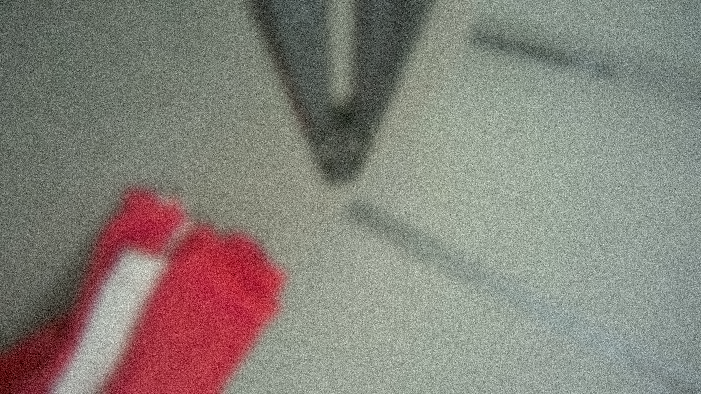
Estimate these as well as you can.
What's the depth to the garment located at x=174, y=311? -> The garment located at x=174, y=311 sits about 170 millimeters away.
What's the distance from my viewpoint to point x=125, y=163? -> 149 millimeters.
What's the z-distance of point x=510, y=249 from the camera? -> I'd say 744 millimeters.
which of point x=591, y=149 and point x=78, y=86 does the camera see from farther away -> It would be point x=591, y=149.
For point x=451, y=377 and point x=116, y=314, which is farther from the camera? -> My answer is point x=451, y=377.
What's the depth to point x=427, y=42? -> Roughly 424 millimeters from the viewpoint.
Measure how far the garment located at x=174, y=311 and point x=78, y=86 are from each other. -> Just about 135 millimeters.
